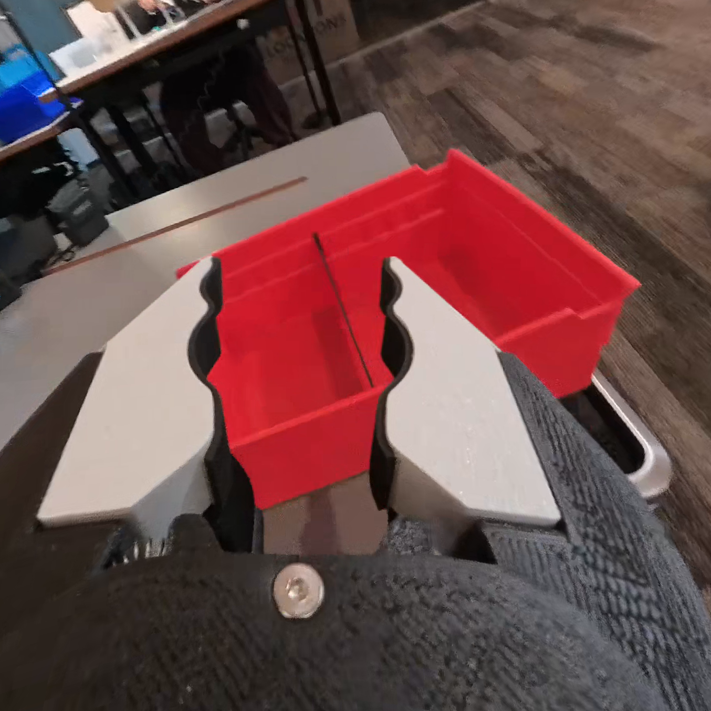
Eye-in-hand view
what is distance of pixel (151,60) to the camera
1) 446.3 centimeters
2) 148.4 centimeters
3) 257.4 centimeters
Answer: 2
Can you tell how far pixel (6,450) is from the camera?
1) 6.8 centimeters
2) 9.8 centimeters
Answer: 1
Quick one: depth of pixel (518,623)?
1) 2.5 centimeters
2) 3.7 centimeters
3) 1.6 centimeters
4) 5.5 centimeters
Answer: 4
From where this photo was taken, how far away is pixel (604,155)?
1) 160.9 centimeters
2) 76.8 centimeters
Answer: 1
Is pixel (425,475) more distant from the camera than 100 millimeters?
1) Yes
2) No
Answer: 2
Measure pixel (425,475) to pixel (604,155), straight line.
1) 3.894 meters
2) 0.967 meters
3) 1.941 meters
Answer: 3
